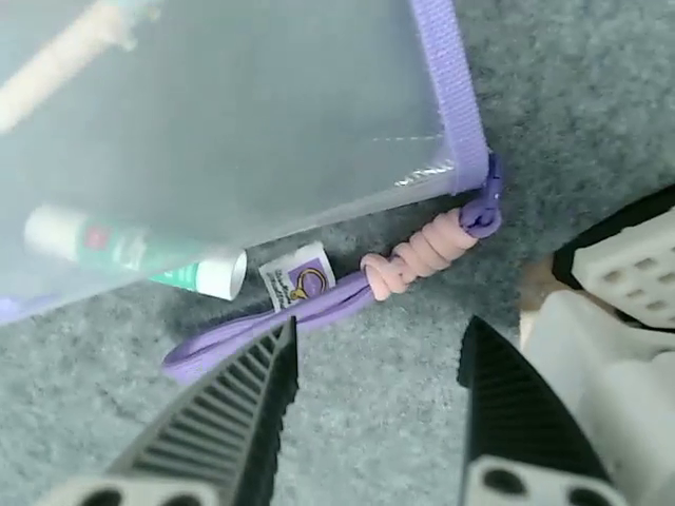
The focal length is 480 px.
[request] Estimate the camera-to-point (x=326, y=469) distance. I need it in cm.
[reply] 22.3 centimeters
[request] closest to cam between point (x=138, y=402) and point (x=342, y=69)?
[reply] Point (x=342, y=69)
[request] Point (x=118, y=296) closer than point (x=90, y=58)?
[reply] No
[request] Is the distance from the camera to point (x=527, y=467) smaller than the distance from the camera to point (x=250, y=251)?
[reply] Yes
